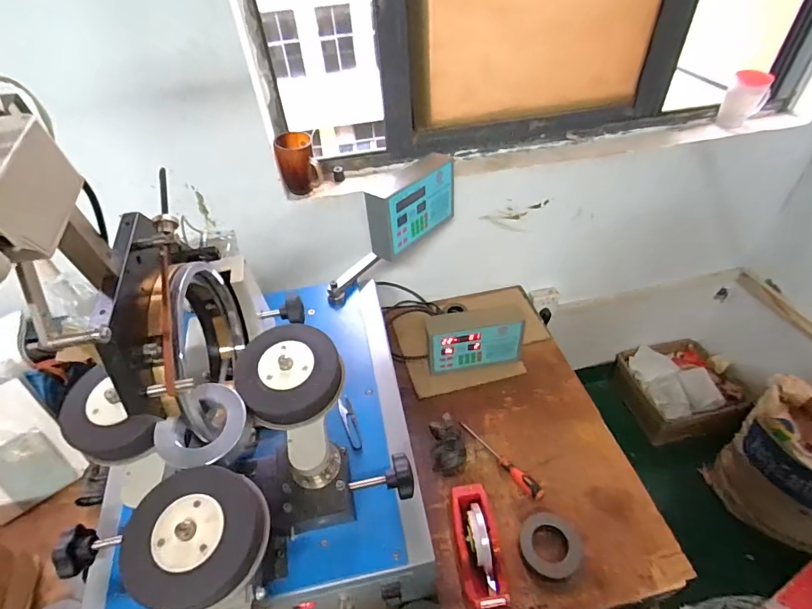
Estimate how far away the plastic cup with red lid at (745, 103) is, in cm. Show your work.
Edge pixels: (758, 70), (729, 129)
Actual size across the view ≈ 16.4 cm
Size in pixels = √((758 − 729)² + (129 − 70)²) = 66 px
Focal length ≈ 430 px
Depth = focal length × actual size / size in pixels = 430 × 16.4 / 66 = 106.8 cm
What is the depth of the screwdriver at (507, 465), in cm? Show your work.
Edge pixels: (461, 421), (540, 499)
Actual size across the view ≈ 22.8 cm
Size in pixels = √((540 − 461)² + (499 − 421)²) = 111 px
Depth = focal length × actual size / size in pixels = 430 × 22.8 / 111 = 88.3 cm
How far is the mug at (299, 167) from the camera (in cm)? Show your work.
Edge pixels: (289, 131), (303, 196)
Actual size across the view ≈ 14.8 cm
Size in pixels = √((303 − 289)² + (196 − 131)²) = 66 px
Depth = focal length × actual size / size in pixels = 430 × 14.8 / 66 = 96.4 cm
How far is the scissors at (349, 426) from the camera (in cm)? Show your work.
Edge pixels: (342, 397), (359, 450)
Actual size across the view ≈ 9.7 cm
Size in pixels = √((359 − 342)² + (450 − 397)²) = 56 px
Depth = focal length × actual size / size in pixels = 430 × 9.7 / 56 = 74.5 cm
